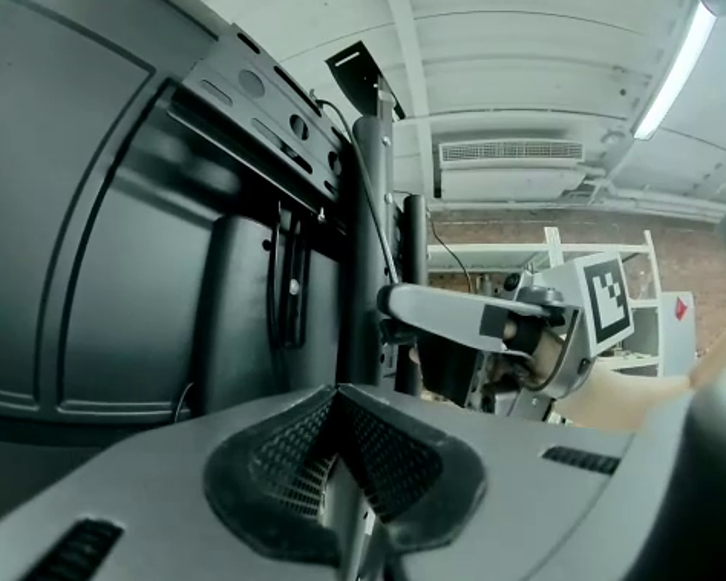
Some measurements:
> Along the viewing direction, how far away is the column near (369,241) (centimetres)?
25 cm
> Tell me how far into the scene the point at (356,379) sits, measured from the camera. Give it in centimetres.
22 cm
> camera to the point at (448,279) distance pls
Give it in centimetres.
233 cm
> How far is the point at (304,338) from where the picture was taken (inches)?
10 in
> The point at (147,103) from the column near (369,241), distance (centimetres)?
28 cm
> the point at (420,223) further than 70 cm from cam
No
